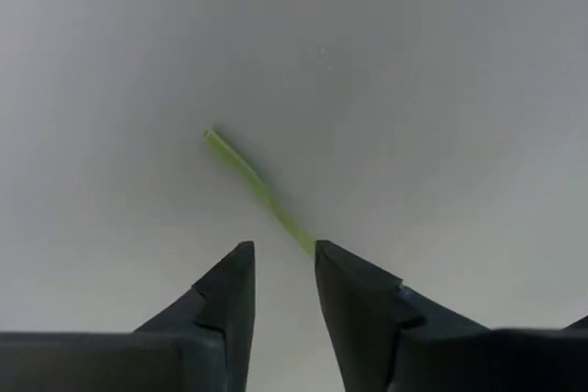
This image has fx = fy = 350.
1. I want to point straight at the stem at [247, 179]. In my camera view, up or down?
up
2. What advance is still needed to bring the fingertips level with the stem at [247, 179] in cm? Number only.
1.8
3. how far left-right is the stem at [247, 179] relative to the hand
(in cm) Number only. Positive means left.
1.1
